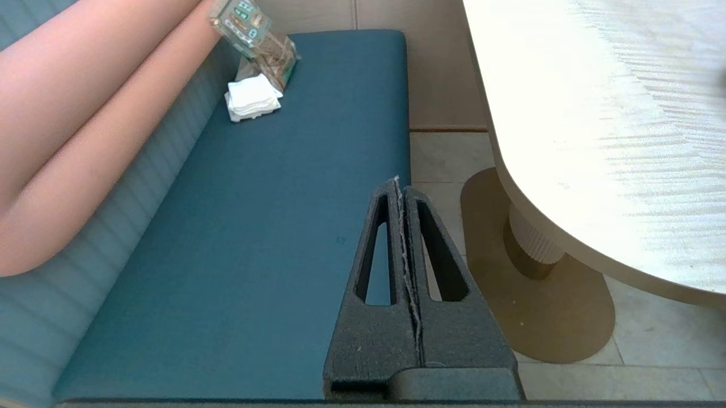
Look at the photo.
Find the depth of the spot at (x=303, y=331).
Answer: Approximately 23.9 inches
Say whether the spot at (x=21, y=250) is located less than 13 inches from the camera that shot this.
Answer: No
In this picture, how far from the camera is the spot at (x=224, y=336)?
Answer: Approximately 24.1 inches
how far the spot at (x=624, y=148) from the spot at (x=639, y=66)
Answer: Approximately 7.4 inches
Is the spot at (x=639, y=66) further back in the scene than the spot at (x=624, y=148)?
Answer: Yes
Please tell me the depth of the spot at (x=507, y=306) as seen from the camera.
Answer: Approximately 44.0 inches
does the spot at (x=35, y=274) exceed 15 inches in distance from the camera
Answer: Yes
